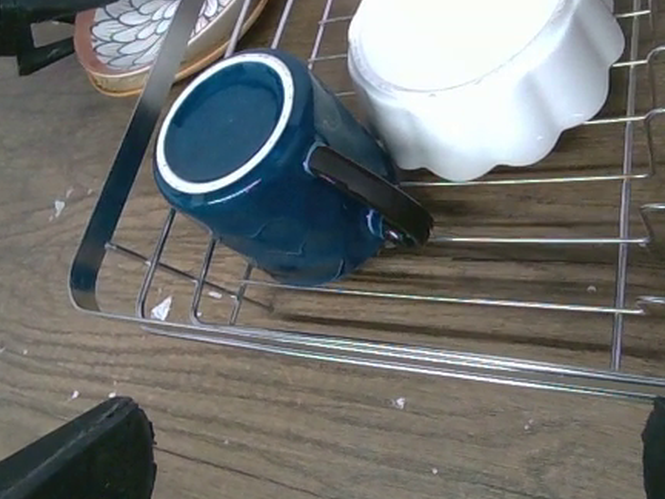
the depth at the point at <193, 496>? -> about 330 millimetres
What's the range from the camera to the point at <54, 493>? -> about 74 millimetres
From where this photo was taken, how far away is the point at <188, 465>? -> about 339 millimetres
Tell me how far into the scene the point at <185, 228> sits, measured from the camera. -> about 413 millimetres
Looking at this photo, would you say the point at <259, 448> is nearer to the camera than the point at <242, 160>? Answer yes or no. -> no
Estimate how far from the lens the point at <205, 411> is. -> about 347 millimetres
dist the point at <242, 160> to the point at <188, 465>? -> about 185 millimetres
